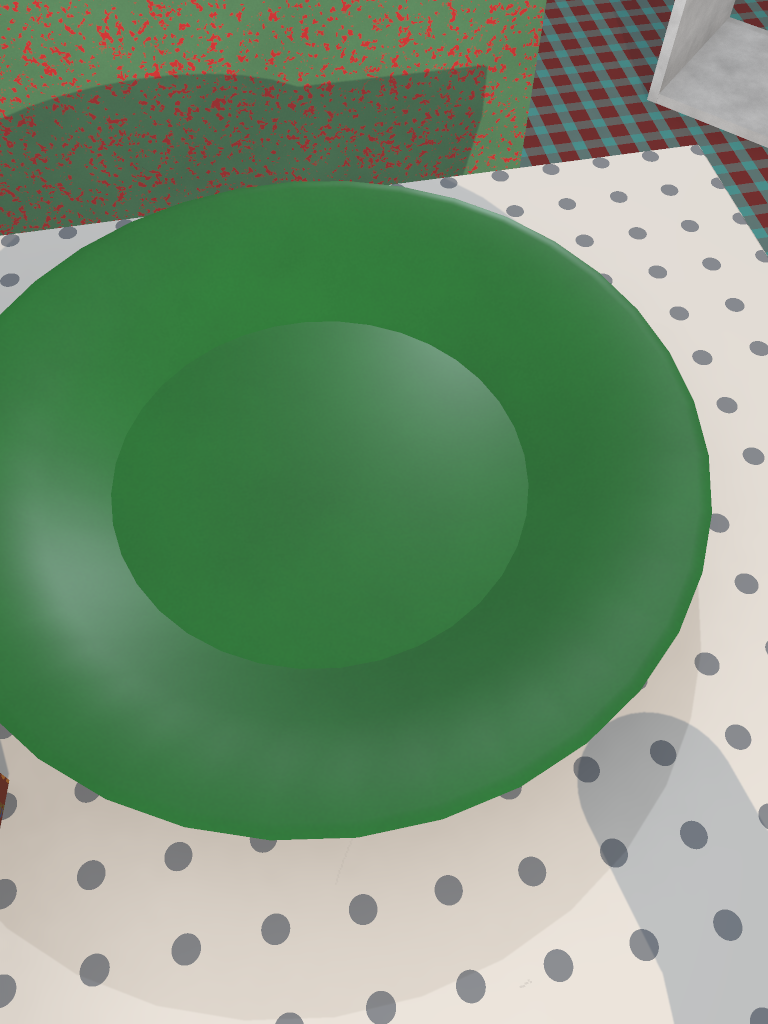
closer one (the point at (262, 497), the point at (7, 205)) - the point at (262, 497)
camera range to the plate at (334, 509) - 22.0 cm
camera range to the point at (709, 506) - 20.2 cm
direct distance the plate at (334, 509)–the point at (262, 497) - 1.8 cm
